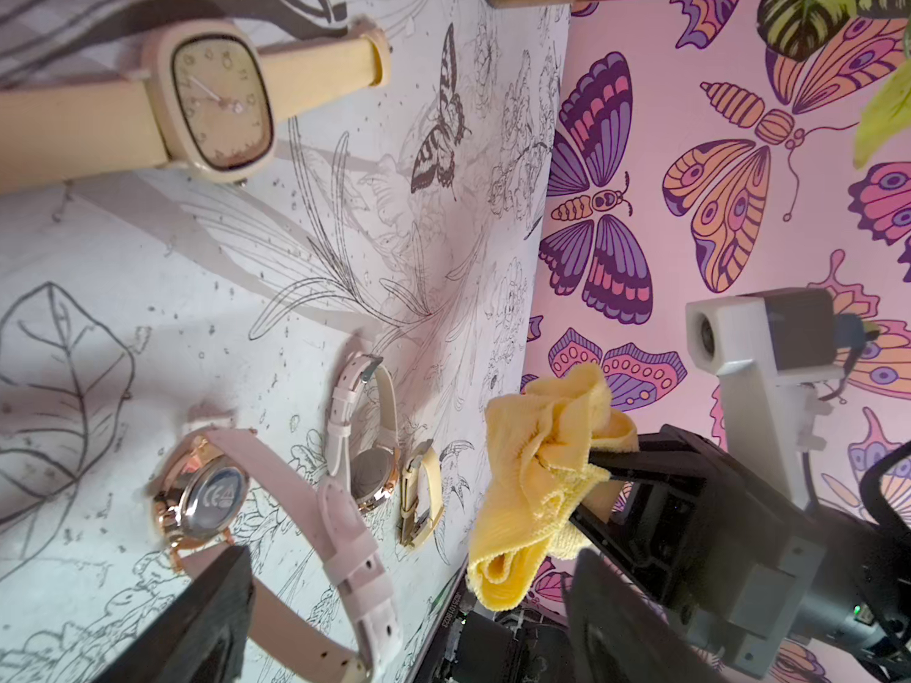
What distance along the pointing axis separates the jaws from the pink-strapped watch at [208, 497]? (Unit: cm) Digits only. 2.8
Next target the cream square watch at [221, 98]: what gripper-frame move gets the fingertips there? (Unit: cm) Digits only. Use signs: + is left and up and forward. [4.9, 9.2, 5.8]
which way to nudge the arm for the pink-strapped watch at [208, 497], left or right left
